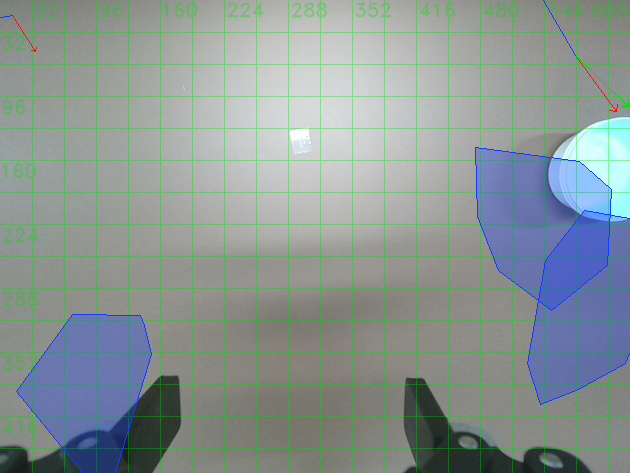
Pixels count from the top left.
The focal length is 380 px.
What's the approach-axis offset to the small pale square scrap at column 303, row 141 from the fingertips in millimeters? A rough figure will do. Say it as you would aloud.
three hundred thirty-four millimetres
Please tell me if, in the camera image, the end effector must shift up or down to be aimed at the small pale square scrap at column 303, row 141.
up
